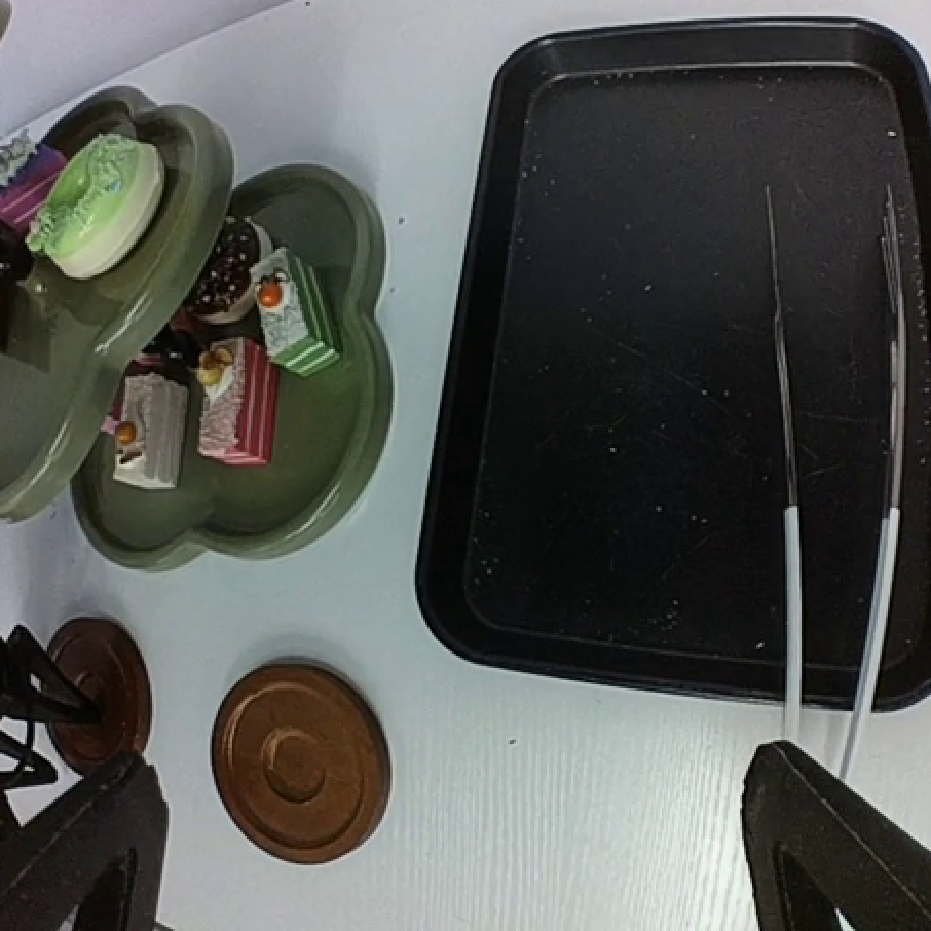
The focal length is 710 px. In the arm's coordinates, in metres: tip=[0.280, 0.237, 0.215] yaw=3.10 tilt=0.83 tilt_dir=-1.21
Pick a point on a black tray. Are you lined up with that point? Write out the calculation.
Black tray: at (603, 529)
Going straight down, the gripper lands at: (646, 692)
Error right in the picture ≈ -0.019 m
Error up in the picture ≈ 0.072 m
Picture right, in the arm's axes = (cos(yaw), sin(yaw)) = (cos(3.10), sin(3.10)) = (-0.999, 0.042)
Picture up, in the arm's axes = (-sin(yaw), cos(yaw)) = (-0.042, -0.999)
Move = error right × picture right + error up × picture up = -0.019 × (-0.999, 0.042) + 0.072 × (-0.042, -0.999) = (0.016, -0.073) m
Target = tip + move = (0.280, 0.237) + (0.016, -0.073) = (0.296, 0.164) m
Length of the move = √(0.016² + (-0.073)²) = 0.075 m
Lined up (within 0.02 m)? 0.075 ≥ 0.02, so no
